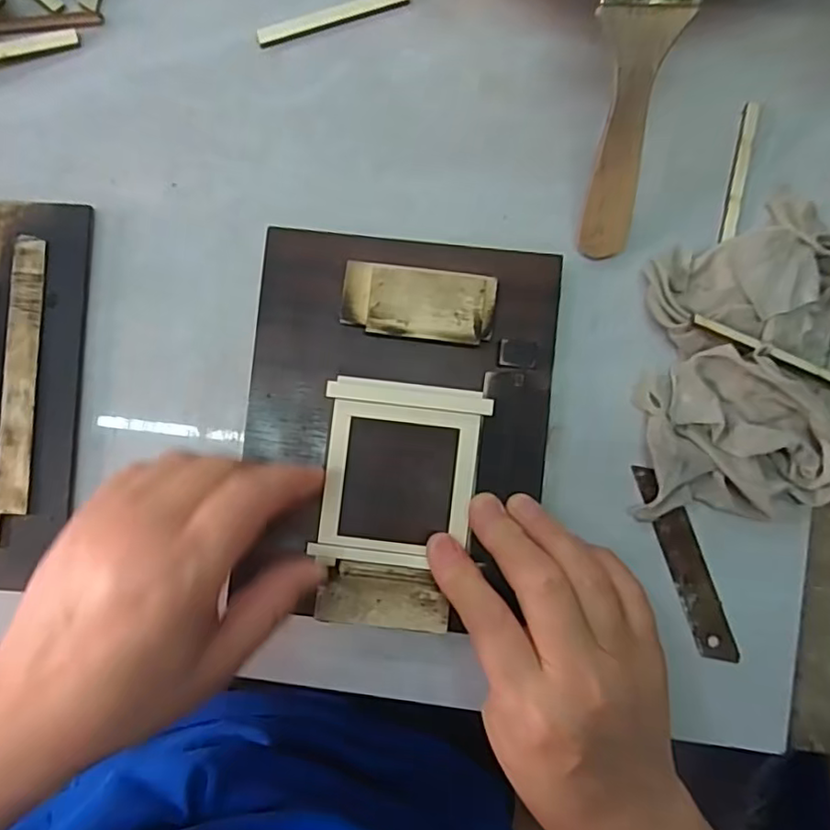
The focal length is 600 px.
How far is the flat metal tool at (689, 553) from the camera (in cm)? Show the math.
Edges: (651, 469), (723, 662)
Physical size across the line of sight ≈ 10.2 cm
Apparent size = √((723 − 651)² + (662 − 469)²) = 206 px
Distance from the camera = focal length × physical size / apparent size = 600 × 10.2 / 206 = 29.7 cm
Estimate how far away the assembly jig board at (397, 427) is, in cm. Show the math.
Edges: (380, 238), (380, 566)
Physical size across the line of sight ≈ 16.2 cm
Apparent size = 566 − 238 = 328 px
Distance from the camera = focal length × physical size / apparent size = 600 × 16.2 / 328 = 29.6 cm
